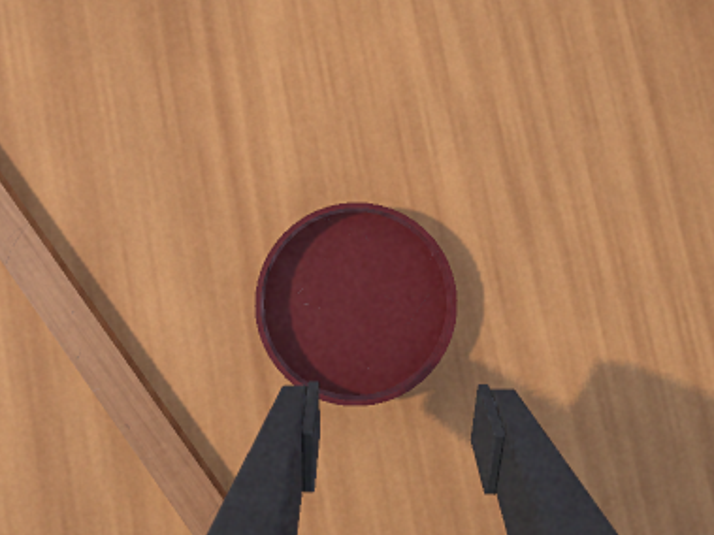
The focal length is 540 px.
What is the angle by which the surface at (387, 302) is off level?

0°

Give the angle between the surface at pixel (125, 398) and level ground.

0°

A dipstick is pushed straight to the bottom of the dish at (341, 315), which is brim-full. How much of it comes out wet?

7 millimetres

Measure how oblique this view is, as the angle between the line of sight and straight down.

4°

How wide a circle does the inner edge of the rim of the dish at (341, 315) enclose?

53 millimetres

